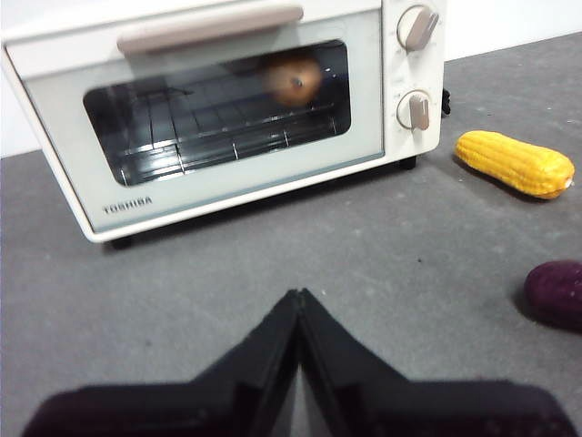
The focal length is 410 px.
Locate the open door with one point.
I can't answer that: there isn't an open door in the photo.

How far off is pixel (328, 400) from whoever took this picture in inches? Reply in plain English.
From the viewpoint of this photo, pixel (328, 400) is 3.1 in away.

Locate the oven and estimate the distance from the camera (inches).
(228, 174), 15.2 in

